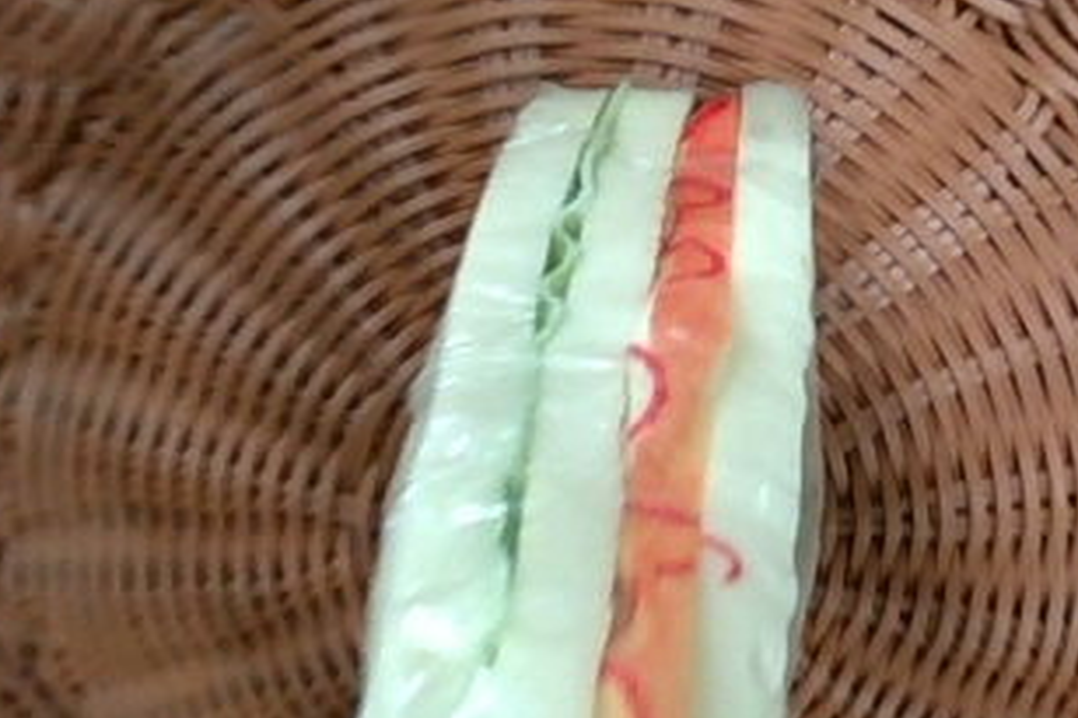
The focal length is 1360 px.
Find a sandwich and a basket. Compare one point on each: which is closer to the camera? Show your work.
Sandwich: pixel (631, 593), depth ≈ 15.9 cm
Basket: pixel (36, 173), depth ≈ 23.6 cm
Comparison: 15.9 < 23.6
Closer to the camera: sandwich
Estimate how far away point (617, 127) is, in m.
0.21
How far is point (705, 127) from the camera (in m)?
0.21
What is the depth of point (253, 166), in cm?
23.7
